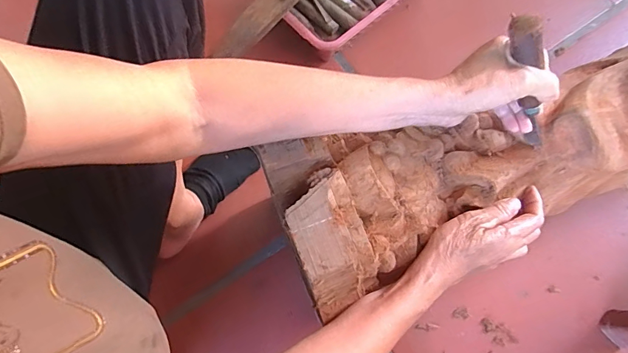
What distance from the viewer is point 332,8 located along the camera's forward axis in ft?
2.363

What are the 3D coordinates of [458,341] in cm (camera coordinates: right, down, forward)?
(21.9, 25.2, 60.6)

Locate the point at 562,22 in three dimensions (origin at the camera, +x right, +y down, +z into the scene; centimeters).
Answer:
(49.5, -30.7, 80.2)

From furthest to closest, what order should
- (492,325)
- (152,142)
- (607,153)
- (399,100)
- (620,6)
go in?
(620,6) > (492,325) > (607,153) > (399,100) > (152,142)

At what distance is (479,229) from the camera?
381 millimetres

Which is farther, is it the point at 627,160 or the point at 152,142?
the point at 627,160

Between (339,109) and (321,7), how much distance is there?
1.474 feet

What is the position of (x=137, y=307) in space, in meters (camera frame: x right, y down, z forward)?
(-0.132, 0.098, 0.299)

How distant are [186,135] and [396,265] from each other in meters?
0.233

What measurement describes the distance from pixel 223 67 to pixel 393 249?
0.233 metres

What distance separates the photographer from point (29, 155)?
0.211 m

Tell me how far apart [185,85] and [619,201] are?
28.63 inches

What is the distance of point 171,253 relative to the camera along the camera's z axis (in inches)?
24.33

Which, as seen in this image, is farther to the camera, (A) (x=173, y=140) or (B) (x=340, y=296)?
(B) (x=340, y=296)

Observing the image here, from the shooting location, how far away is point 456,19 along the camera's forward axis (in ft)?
2.670

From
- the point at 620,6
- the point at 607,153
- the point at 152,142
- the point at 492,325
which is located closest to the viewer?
the point at 152,142

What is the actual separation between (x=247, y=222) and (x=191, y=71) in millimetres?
395

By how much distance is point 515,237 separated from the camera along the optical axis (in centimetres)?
38.8

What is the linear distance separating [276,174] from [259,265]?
302 millimetres

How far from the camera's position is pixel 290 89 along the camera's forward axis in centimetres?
32.5

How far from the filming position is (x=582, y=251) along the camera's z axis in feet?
2.146

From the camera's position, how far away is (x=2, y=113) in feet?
0.601

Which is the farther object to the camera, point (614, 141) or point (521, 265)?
point (521, 265)
